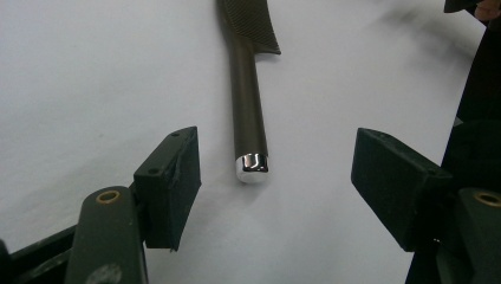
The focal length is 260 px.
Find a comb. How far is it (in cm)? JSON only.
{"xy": [251, 39], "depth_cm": 20.4}
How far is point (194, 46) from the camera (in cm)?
19.5
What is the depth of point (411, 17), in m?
0.363
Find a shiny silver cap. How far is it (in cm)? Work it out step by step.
Pixel: (253, 162)
Edges: (236, 168), (267, 168)
Size in the image = 267 - 236 = 31 px
Physical size ≈ 1.7 cm
Distance from the camera = focal length * physical size / size in the image = 260 * 1.7 / 31 = 14.3 cm
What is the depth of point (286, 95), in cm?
20.2
